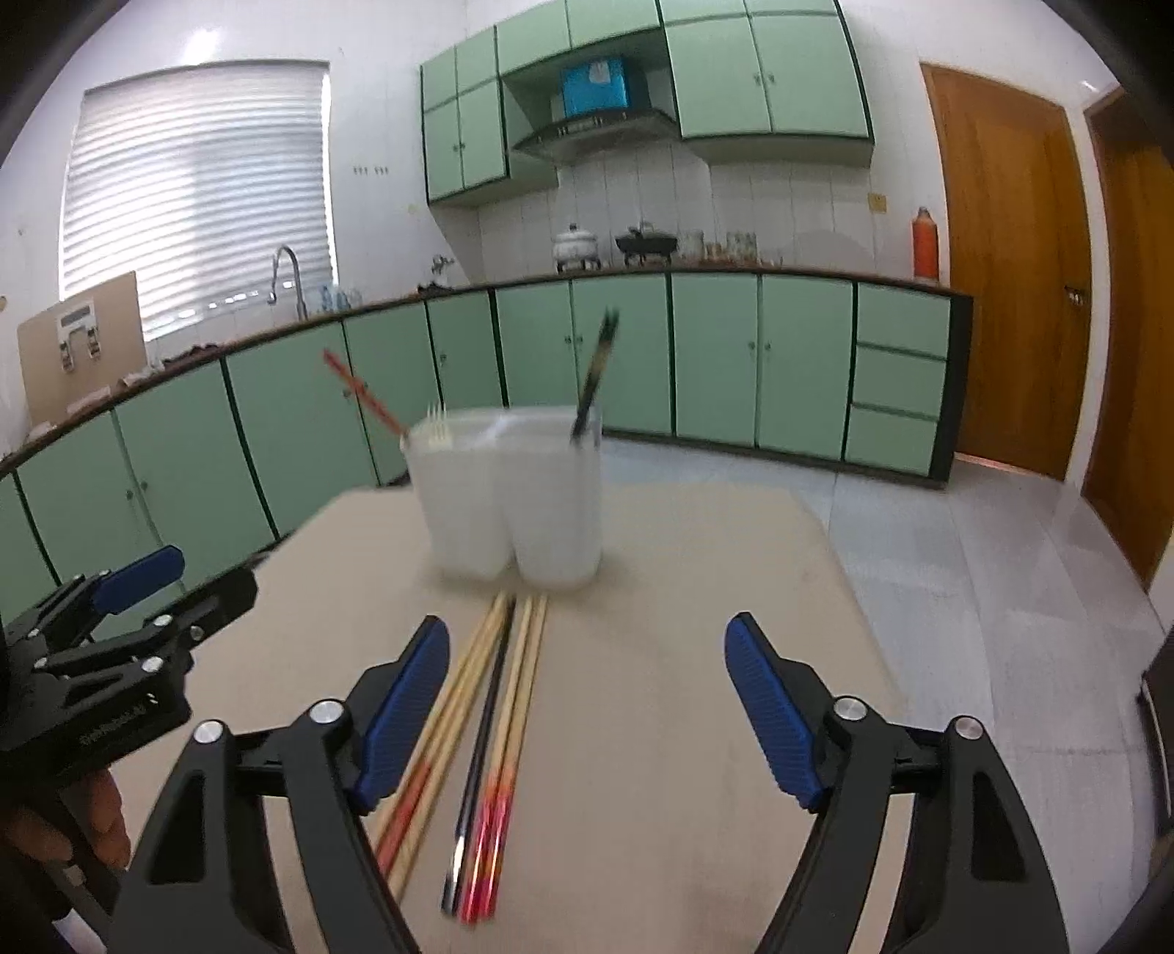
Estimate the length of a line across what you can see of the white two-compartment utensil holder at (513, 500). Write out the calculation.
True size: about 14.1 cm
Edge pixels: (420, 504), (601, 495)
Size in pixels = sqrt((601 - 420)^2 + (504 - 495)^2) = 181 px
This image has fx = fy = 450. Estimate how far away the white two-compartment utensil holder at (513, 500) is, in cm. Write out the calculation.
Distance from the camera = focal length * true size / size in pixels = 450 * 14.1 / 181 = 35.1 cm
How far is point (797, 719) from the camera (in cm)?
7.0
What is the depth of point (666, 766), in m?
0.20
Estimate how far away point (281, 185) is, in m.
1.35
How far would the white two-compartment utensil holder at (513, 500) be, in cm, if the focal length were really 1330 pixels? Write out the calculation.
Distance from the camera = focal length * true size / size in pixels = 1330 * 14.1 / 181 = 103.6 cm
